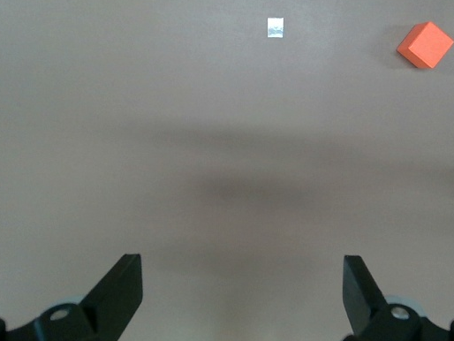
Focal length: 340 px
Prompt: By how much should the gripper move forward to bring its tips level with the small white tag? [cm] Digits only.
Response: 39.1

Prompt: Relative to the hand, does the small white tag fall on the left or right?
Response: right

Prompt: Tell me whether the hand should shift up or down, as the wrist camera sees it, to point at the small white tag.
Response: up

